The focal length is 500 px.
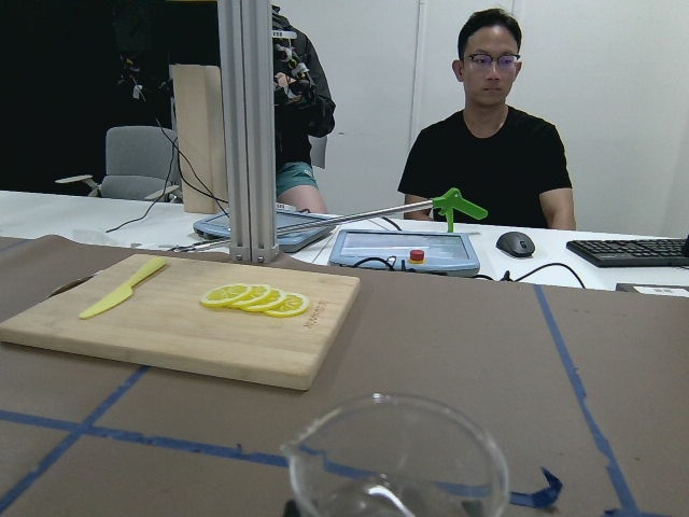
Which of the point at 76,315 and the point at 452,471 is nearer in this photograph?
the point at 452,471

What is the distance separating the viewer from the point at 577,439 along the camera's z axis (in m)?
0.386

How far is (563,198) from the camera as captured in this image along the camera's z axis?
57.33 inches

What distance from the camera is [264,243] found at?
0.713 m

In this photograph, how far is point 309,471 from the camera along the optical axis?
0.309 meters

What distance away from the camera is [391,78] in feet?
8.027

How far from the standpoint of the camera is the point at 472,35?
144.6 cm

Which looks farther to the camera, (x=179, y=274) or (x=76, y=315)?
(x=179, y=274)

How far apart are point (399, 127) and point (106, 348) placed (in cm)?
222.6

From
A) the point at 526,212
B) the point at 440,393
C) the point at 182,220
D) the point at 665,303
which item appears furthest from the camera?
the point at 526,212

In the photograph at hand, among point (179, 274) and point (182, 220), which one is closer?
point (179, 274)

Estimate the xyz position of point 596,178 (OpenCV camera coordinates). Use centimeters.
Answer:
(123.8, -38.7, 245.2)

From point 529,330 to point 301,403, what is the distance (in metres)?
0.281

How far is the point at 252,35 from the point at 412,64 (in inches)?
76.70

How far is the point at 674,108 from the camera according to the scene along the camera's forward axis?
2.295 metres

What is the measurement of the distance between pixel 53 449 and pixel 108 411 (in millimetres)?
49

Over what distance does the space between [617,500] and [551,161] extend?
1.315m

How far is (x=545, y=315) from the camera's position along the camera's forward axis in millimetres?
595

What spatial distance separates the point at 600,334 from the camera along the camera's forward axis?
0.553m

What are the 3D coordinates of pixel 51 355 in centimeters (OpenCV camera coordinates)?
(-28.6, 9.6, 48.2)

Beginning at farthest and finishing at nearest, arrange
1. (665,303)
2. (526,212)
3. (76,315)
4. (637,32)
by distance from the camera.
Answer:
(637,32) → (526,212) → (665,303) → (76,315)

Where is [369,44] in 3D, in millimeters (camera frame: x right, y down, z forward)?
(117, -1031, 2419)

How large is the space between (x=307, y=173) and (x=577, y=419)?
1.418 metres
